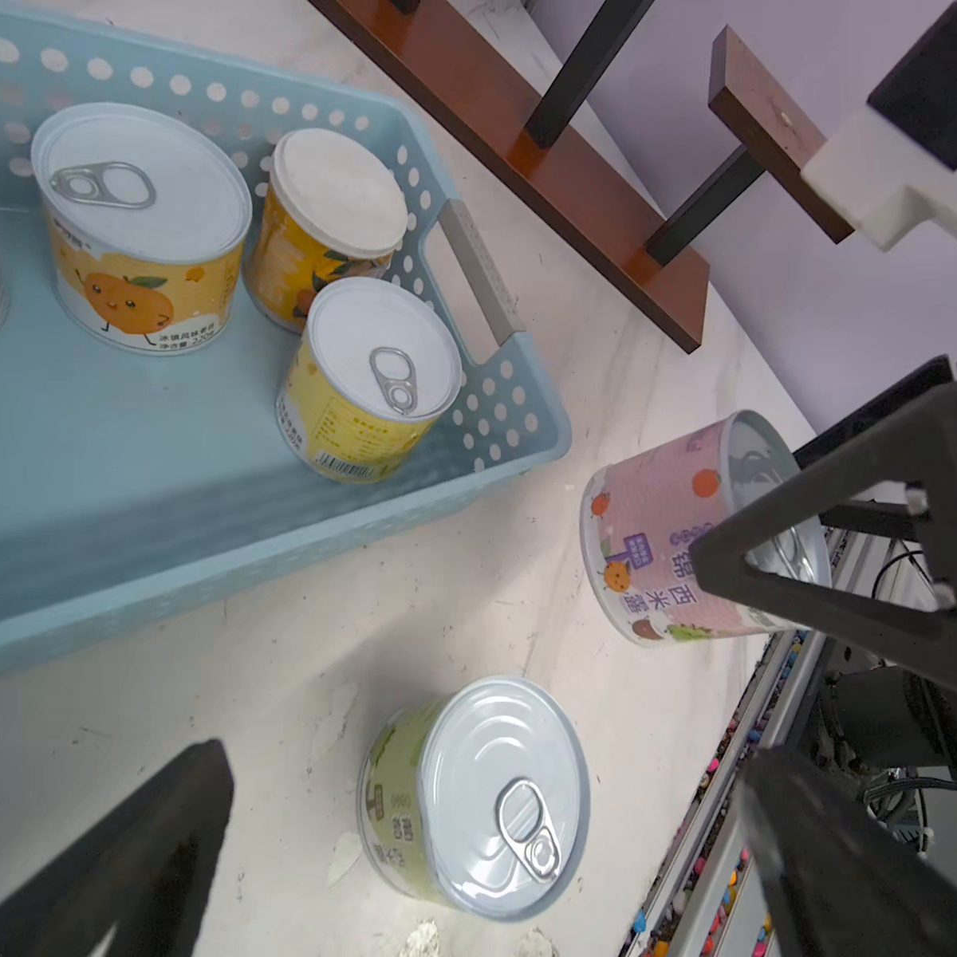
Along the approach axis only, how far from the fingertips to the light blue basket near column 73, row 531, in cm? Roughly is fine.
around 11cm
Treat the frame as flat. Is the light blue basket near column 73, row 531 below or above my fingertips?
above
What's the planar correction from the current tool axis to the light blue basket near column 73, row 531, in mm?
left 163mm and down 26mm
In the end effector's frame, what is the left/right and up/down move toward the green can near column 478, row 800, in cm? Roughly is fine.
left 1cm and down 10cm
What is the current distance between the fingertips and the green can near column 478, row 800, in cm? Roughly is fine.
around 11cm
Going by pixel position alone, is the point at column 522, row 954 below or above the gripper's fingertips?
below
